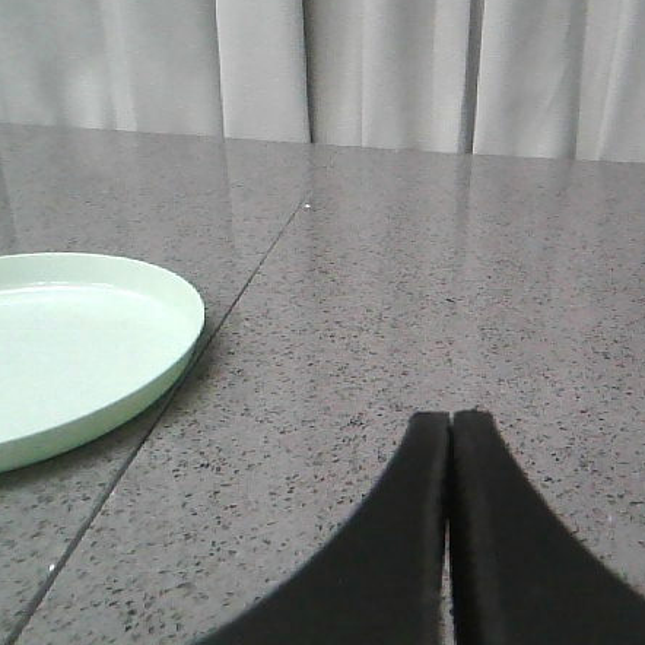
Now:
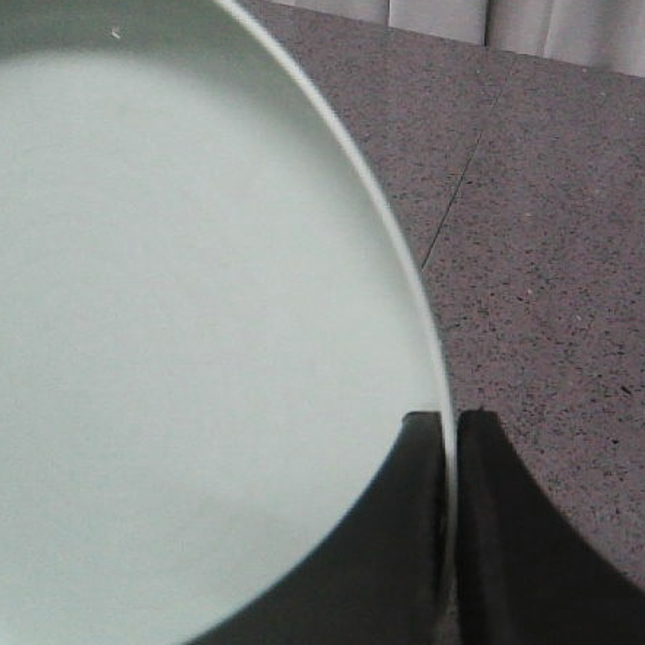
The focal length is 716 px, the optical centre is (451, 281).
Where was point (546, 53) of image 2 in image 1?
[363, 142]
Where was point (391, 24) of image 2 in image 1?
[227, 134]
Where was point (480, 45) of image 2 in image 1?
[307, 143]
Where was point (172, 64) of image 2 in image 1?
out of view
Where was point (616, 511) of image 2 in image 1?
[450, 361]
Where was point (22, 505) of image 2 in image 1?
out of view
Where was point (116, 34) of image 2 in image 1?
out of view
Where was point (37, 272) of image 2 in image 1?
out of view
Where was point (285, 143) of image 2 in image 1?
out of view
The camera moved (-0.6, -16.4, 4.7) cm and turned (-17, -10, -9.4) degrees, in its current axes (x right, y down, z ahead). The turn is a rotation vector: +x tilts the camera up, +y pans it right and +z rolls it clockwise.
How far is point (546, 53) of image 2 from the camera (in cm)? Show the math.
Same point in image 1: (363, 142)
Lens distortion: small
With the camera's turn undone = (363, 142) rotated by (17, 10, 9.4) degrees = (531, -102)
Parallax in y = -102 - 53 = -155 px
Pixels from centre = -102 - 281 = -383 px
Depth = (focal length * move down - pixels from centre * move ahead) / parallax = (716 * (-16.4) - (-383) * 4.7) / (-155) = (-11742.4 - (-1800.1)) / (-155) = -9942.3 / (-155) = 64.1 cm
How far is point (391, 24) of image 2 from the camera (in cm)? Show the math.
Same point in image 1: (227, 134)
Lens distortion: small
With the camera's turn undone = (227, 134) rotated by (17, 10, 9.4) degrees = (388, -127)
Parallax in y = -127 - 24 = -151 px
Pixels from centre = -127 - 281 = -408 px
Depth = (focal length * move down - pixels from centre * move ahead) / parallax = (716 * (-16.4) - (-408) * 4.7) / (-151) = (-11742.4 - (-1917.6)) / (-151) = -9824.8 / (-151) = 65.1 cm
